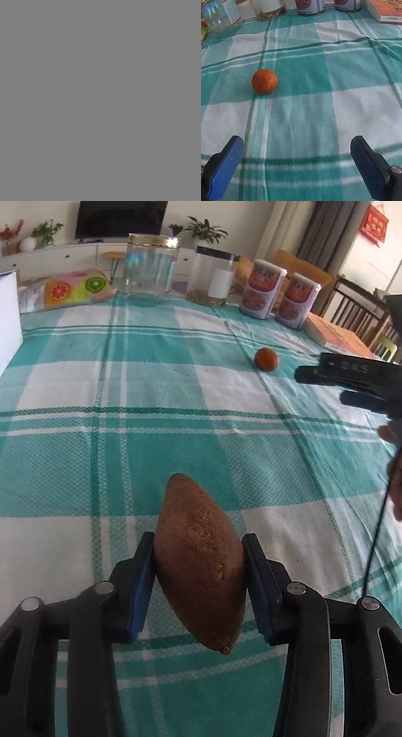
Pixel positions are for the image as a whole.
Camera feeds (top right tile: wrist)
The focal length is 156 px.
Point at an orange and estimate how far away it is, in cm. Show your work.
Position in the image: (265, 81)
Edges: (251, 81), (278, 81)
Span in pixels = 278 - 251 = 27 px
True span ~ 3.3 cm
Depth = focal length * true span / span in pixels = 156 * 3.3 / 27 = 19.1 cm
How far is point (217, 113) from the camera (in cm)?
19.3
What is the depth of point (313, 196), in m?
0.116
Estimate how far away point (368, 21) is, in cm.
25.8
